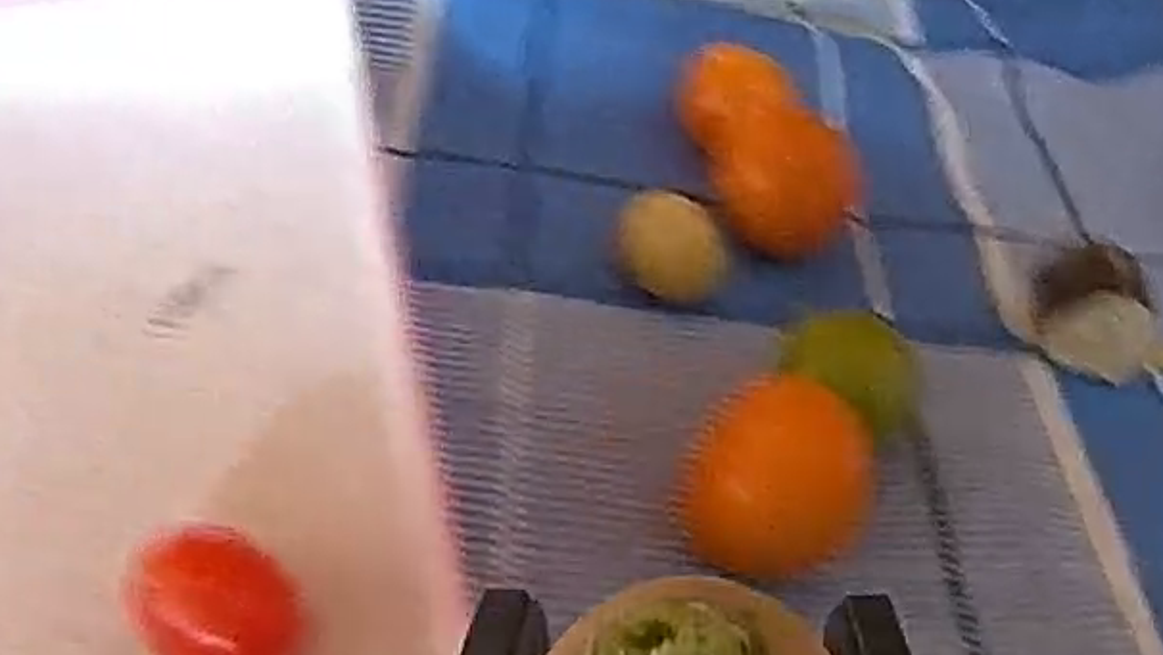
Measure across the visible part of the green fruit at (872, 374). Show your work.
True span ≈ 3.3 cm
Edge pixels: (799, 321), (918, 407)
Span in the image = sqrt((918 - 799)^2 + (407 - 321)^2) = 147 px
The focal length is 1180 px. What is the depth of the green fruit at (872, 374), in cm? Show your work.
Distance = focal length * true span / span in the image = 1180 * 3.3 / 147 = 26.5 cm
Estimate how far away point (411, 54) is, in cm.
35.2
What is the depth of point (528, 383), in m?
0.262
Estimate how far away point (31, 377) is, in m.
0.229
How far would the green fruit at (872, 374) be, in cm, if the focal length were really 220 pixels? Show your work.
Distance = focal length * true span / span in the image = 220 * 3.3 / 147 = 4.9 cm
